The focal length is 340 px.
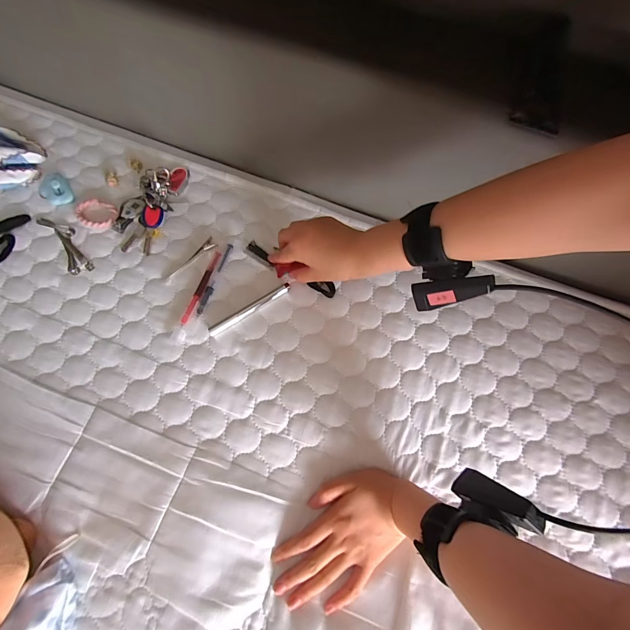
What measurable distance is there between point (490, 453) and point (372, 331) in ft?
0.63

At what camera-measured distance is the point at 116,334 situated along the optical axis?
42.7 cm

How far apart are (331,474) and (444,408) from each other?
15.2 centimetres

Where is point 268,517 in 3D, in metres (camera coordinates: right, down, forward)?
(-0.050, 0.217, 0.362)

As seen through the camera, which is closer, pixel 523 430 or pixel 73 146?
pixel 523 430

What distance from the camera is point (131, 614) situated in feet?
1.09

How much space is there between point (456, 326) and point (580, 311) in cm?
16.4

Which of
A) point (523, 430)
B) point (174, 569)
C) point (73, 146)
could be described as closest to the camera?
point (174, 569)

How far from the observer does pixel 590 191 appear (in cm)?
20.2

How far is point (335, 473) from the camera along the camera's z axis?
1.236 feet

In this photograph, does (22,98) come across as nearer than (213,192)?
No

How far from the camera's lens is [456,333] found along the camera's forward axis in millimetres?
424

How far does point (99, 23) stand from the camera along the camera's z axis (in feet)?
1.30

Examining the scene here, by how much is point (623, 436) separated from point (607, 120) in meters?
0.35

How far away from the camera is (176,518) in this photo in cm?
35.7

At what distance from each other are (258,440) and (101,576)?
0.659 ft

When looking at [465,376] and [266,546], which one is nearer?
[266,546]

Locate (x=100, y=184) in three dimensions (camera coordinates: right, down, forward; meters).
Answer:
(-0.312, -0.189, 0.489)

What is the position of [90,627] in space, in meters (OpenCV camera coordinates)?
(-0.220, 0.306, 0.330)

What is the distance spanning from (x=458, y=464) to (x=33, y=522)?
466mm

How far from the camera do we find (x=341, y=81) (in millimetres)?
340

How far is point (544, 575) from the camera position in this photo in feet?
0.63

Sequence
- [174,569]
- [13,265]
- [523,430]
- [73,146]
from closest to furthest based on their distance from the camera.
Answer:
[174,569] → [523,430] → [13,265] → [73,146]
